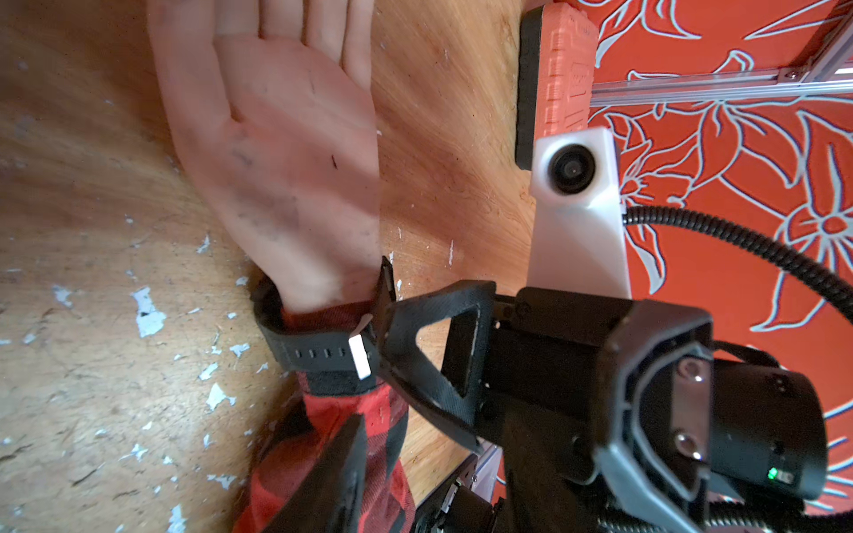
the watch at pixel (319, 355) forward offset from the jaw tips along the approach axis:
3.9 centimeters
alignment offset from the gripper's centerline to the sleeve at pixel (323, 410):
5.5 centimeters to the left; 4.6 centimeters down
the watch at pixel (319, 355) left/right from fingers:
5.0 centimeters to the left
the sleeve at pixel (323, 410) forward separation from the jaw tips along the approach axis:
4.1 centimeters
